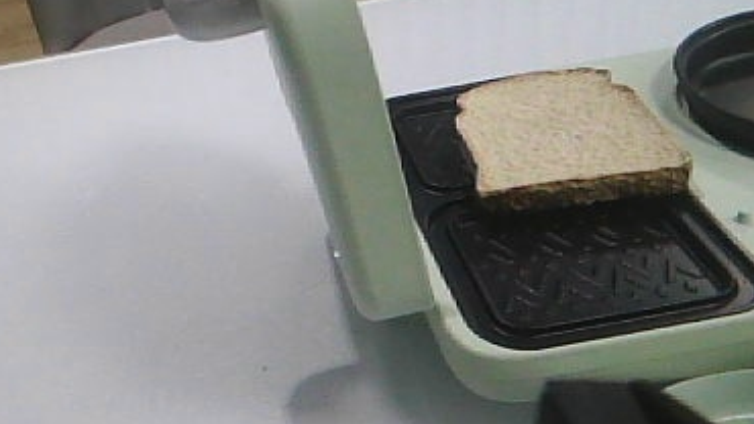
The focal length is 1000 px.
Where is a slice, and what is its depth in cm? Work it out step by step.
Position in the image: (551, 137)
Opposite edges: (467, 147), (664, 127)
Size in the image = √((664 - 467)² + (147 - 127)²) = 198 px
Physical size ≈ 10.3 cm
Depth = focal length · physical size / size in the image = 1000 · 10.3 / 198 = 52.0 cm
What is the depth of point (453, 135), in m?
0.61
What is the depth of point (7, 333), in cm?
59.2
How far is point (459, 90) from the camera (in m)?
0.64
